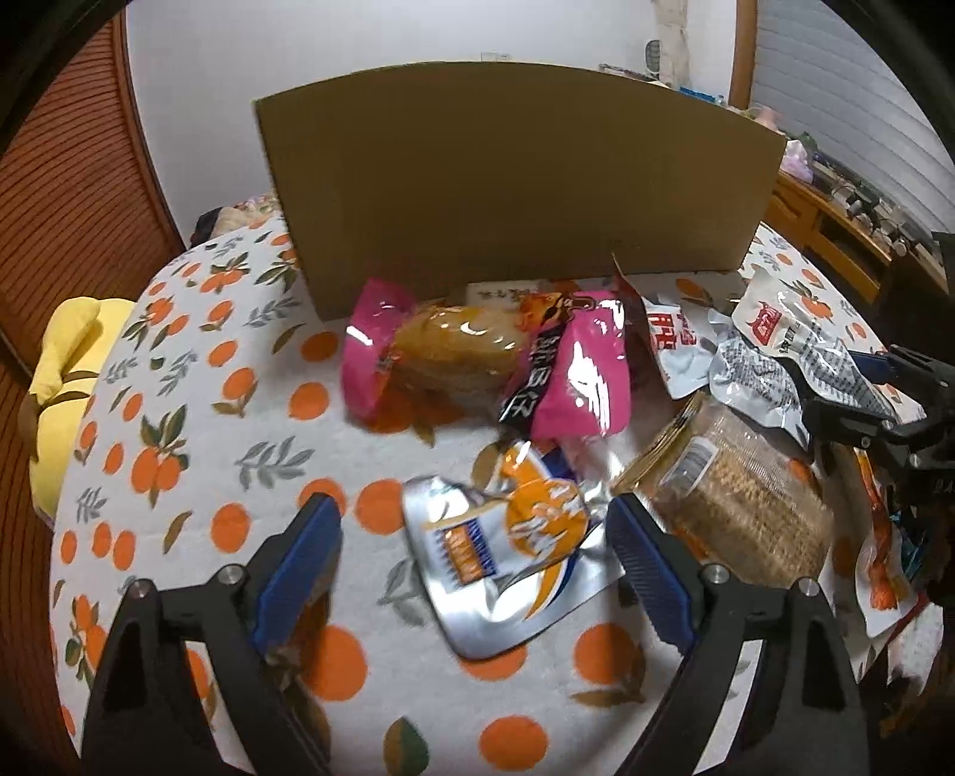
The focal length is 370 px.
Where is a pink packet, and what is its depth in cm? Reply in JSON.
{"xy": [568, 386], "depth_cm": 12.4}
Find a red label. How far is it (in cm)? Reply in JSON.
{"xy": [767, 316], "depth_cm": 14.5}
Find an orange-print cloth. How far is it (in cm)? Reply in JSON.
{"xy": [216, 421], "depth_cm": 14.5}
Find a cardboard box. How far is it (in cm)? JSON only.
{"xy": [436, 179], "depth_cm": 13.6}
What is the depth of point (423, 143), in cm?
12.1
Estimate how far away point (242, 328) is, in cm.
18.6
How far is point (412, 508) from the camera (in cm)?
11.6
